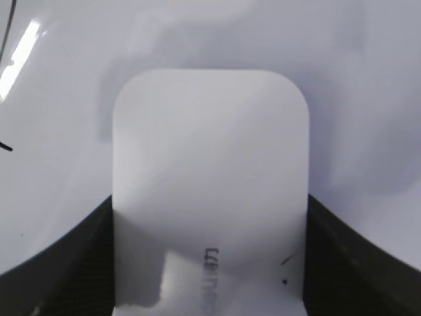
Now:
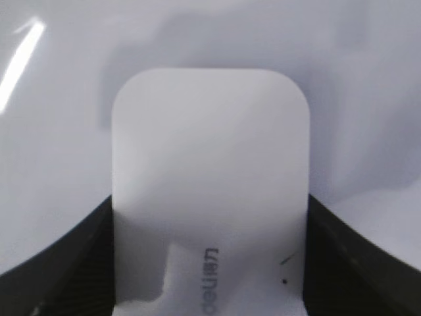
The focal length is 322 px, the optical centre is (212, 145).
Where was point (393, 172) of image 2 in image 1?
out of view
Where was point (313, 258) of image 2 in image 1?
on the gripper
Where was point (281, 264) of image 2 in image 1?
moved
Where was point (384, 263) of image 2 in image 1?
on the gripper
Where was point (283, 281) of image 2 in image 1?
moved
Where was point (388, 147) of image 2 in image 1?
out of view
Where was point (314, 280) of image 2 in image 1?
on the gripper
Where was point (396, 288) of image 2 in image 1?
on the gripper
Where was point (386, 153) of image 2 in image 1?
out of view
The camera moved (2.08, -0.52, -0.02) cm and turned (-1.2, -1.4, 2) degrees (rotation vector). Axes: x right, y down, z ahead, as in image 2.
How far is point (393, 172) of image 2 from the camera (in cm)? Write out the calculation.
Same point in image 1: out of view, so can't triangulate
Depth by eye ≈ 13.0 cm
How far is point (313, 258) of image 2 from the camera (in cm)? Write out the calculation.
Same point in image 1: it moves with the camera, so can't triangulate
Depth by eye ≈ 9.5 cm
